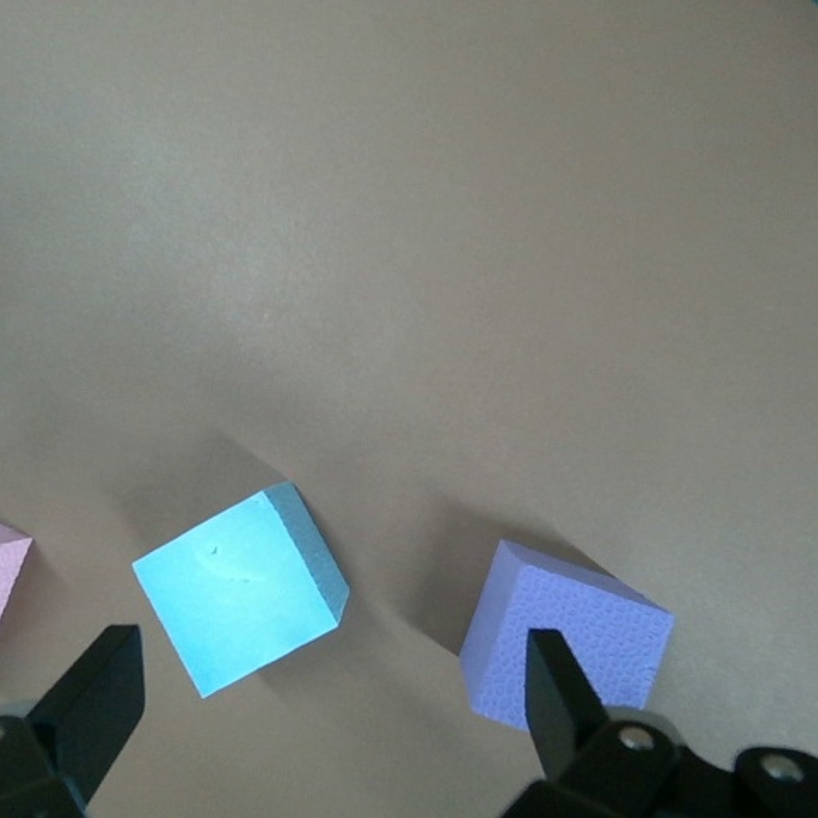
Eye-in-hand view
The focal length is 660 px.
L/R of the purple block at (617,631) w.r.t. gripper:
right
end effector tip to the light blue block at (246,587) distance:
10 centimeters
